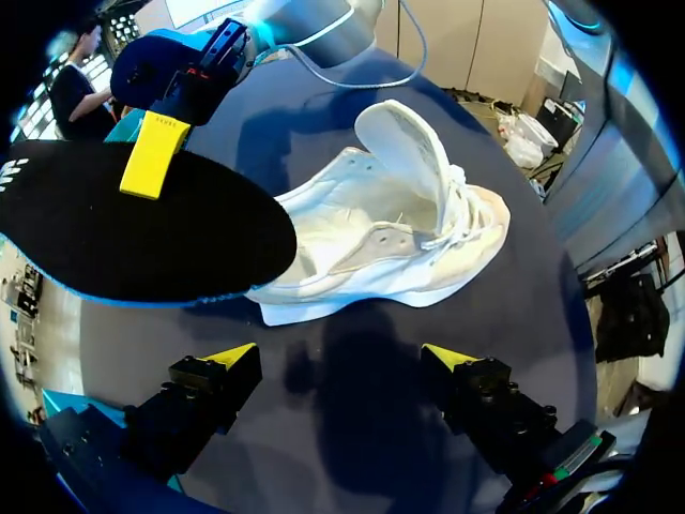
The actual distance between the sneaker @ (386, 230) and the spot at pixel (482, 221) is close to 4.3 inches.
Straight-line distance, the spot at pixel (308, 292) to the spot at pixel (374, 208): 4.1 inches.
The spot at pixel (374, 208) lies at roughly 8.0 inches from the camera.
